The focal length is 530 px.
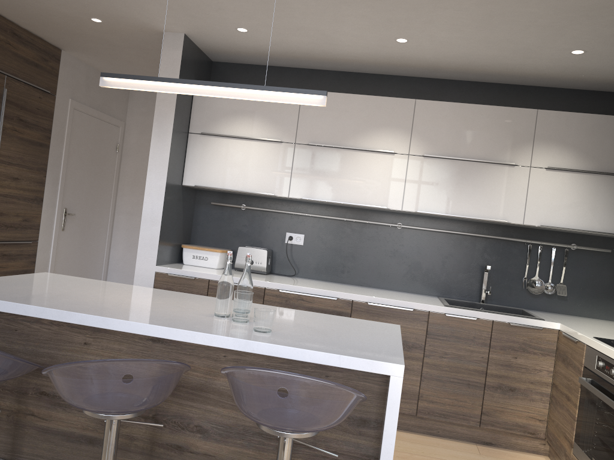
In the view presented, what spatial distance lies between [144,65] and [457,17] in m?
2.91

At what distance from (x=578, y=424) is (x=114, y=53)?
4.28 metres

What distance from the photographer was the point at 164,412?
6.67 feet

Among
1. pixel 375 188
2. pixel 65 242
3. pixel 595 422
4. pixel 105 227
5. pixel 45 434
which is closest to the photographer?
pixel 45 434

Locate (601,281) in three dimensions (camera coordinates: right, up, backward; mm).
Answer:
(2132, -371, -3847)

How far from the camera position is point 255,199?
4254mm

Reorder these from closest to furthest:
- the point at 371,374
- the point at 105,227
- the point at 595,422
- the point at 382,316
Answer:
the point at 371,374, the point at 595,422, the point at 382,316, the point at 105,227

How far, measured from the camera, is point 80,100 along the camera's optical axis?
4.88 meters

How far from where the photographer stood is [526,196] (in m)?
3.63

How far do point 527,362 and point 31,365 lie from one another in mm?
2804

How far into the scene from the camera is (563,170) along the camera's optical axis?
3616 mm

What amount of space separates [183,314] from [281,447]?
67cm

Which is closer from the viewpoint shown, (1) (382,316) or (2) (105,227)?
(1) (382,316)

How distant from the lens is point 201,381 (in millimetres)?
2013

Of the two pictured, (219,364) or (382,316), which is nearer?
(219,364)

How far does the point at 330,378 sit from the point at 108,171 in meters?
4.32

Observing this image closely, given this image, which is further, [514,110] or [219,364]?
[514,110]

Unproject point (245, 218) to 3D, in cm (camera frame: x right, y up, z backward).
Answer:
(-49, 9, -426)

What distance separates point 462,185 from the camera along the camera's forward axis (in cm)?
370

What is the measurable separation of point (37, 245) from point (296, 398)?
3.79 meters

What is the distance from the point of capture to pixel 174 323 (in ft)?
6.24

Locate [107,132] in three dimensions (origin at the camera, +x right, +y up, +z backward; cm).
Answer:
(-202, 99, -539)

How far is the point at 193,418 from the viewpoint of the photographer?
202 centimetres
